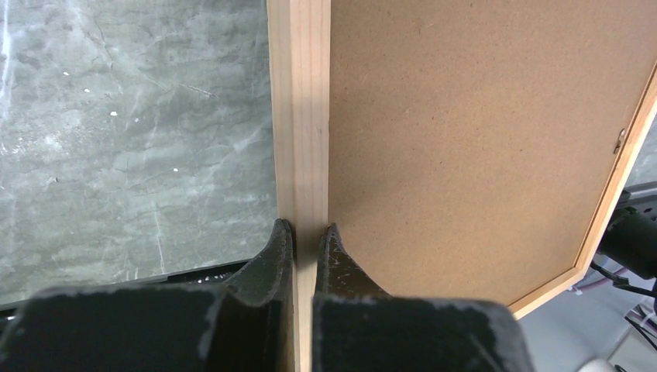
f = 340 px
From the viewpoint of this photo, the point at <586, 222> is 31 cm away.
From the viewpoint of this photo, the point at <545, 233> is 28 cm away.
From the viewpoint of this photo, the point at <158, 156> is 20 cm away.
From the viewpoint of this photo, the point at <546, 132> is 22 cm away.
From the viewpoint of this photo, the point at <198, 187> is 21 cm away.
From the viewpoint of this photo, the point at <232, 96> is 19 cm away.
